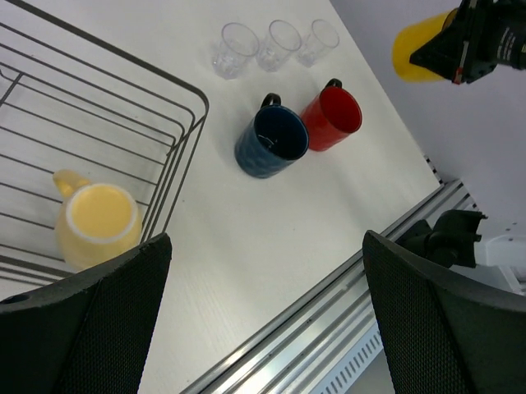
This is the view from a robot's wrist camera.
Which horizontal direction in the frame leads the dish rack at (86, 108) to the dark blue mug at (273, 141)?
right
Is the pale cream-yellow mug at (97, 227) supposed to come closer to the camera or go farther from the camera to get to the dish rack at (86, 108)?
farther
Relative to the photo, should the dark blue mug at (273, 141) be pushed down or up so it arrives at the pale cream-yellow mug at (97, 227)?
down
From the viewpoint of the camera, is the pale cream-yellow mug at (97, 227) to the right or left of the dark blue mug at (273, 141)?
left
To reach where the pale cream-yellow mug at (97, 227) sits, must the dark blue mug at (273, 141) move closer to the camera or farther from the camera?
closer
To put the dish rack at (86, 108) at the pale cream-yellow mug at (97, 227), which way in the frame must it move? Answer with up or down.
down
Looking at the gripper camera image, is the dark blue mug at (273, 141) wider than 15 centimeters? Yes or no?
no
